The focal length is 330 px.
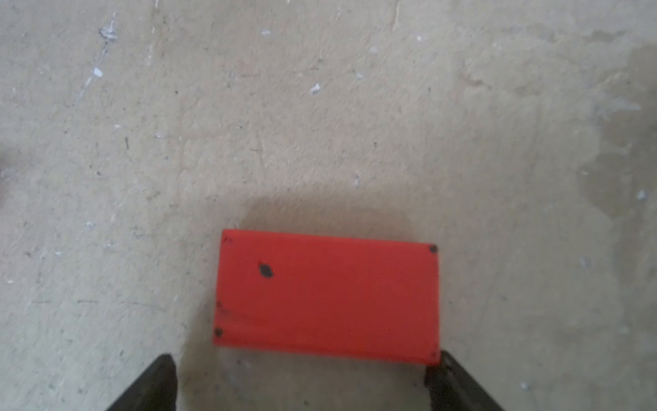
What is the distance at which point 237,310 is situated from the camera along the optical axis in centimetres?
8.9

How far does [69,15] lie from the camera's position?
0.113 metres

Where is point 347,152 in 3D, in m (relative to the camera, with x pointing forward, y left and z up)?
(0.111, -0.006, 0.017)

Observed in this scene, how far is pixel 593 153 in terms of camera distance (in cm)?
11.5

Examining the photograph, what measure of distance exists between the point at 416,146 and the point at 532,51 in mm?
52

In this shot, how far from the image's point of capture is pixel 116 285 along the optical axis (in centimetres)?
10.3

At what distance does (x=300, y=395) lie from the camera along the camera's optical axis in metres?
0.101

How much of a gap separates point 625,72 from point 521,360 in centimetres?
9.5

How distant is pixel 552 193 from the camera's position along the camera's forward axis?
0.370ft

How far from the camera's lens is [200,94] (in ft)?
0.366

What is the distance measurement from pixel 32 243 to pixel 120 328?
0.041 meters

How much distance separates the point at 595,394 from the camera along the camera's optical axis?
107 mm

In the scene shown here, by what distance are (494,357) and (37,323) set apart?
0.142 metres

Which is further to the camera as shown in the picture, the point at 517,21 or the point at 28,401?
the point at 517,21

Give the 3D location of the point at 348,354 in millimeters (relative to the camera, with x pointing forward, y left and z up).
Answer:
(89, -4, -36)

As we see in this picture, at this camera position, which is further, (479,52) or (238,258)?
(479,52)

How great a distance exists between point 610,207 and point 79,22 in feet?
0.629

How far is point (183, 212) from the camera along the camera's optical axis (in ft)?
0.350

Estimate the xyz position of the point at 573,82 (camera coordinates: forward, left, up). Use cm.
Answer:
(11.8, -8.2, 3.9)

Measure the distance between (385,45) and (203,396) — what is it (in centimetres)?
12.2
